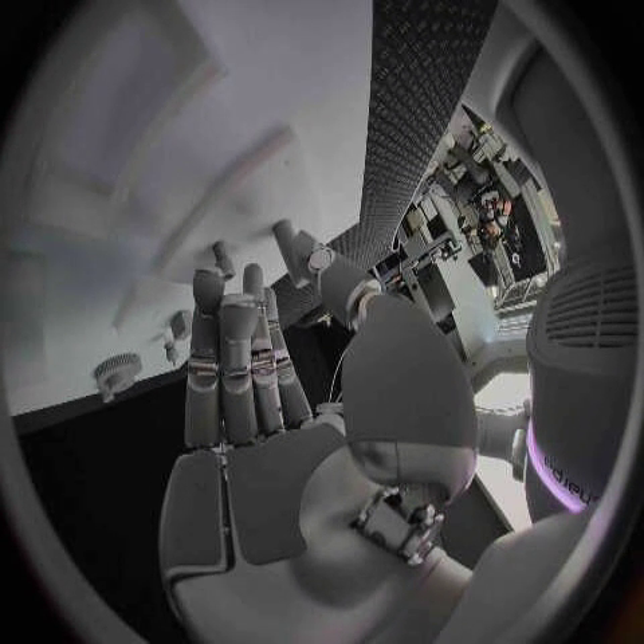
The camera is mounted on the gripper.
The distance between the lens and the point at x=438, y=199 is 2211 millimeters.
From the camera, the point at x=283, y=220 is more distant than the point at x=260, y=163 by 55 millimeters.
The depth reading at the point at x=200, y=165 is 63 millimeters.
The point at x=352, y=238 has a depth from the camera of 280 millimeters.
